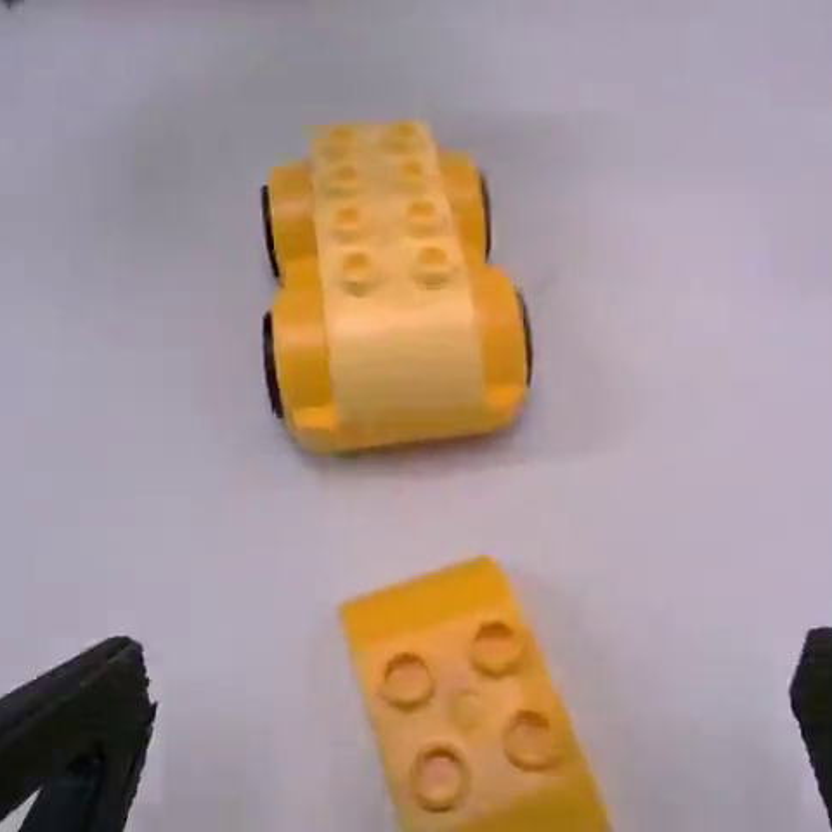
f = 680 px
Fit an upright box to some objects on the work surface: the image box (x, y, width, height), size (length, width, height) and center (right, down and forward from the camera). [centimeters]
1. yellow toy brick: [263, 121, 269, 331], [8.2, 5.8, 4.2], [-0.7, -3.2, 17.4] cm

